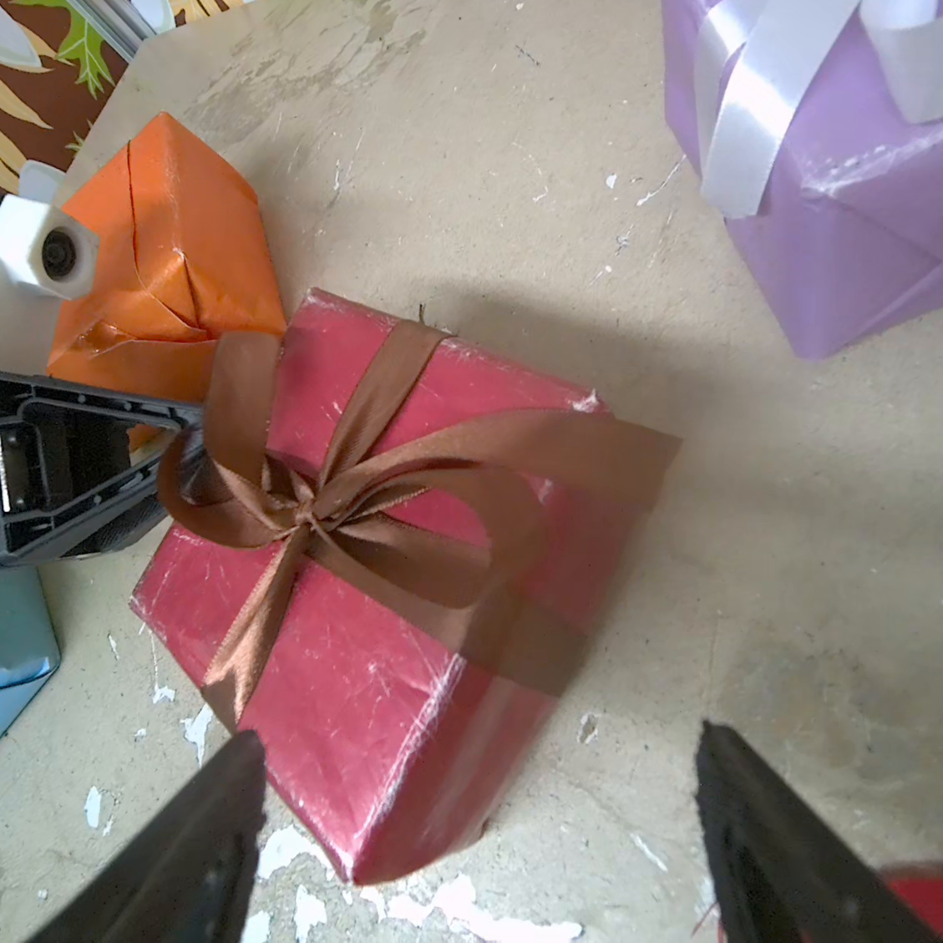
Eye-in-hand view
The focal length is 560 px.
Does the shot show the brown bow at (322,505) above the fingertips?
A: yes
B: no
A
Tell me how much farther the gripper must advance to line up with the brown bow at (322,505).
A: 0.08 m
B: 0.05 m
A
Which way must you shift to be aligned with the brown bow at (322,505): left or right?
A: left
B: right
A
